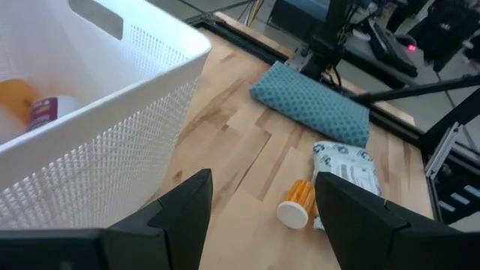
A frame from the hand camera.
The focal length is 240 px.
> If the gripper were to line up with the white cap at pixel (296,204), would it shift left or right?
My answer: right.
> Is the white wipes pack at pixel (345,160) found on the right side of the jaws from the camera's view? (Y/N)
Y
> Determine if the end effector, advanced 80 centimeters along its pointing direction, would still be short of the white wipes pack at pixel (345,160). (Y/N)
N
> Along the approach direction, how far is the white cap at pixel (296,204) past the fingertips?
Close to 7.9 inches.
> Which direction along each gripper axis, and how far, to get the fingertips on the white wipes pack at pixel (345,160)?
You'd move 7.4 inches to the right, 5.8 inches down and 12.9 inches forward.
